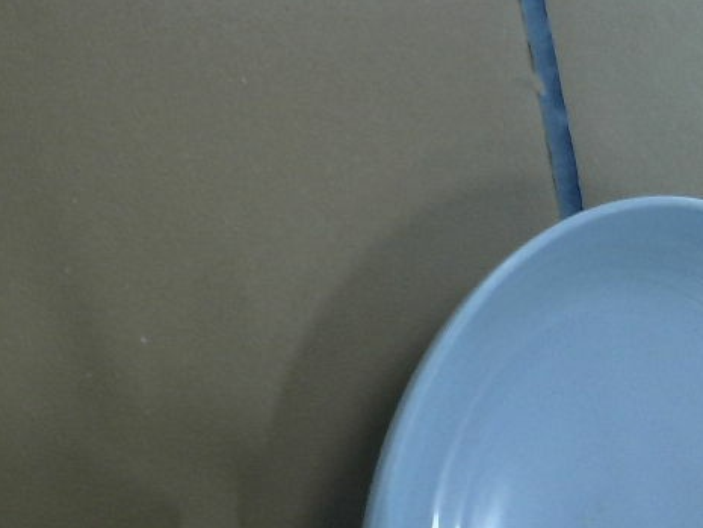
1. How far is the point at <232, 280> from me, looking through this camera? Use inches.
7.0
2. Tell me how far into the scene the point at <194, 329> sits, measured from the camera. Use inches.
6.8
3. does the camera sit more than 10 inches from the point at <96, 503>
no
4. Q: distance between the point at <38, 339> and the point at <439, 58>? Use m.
0.136
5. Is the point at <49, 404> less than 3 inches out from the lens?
no
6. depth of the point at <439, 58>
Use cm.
21.0
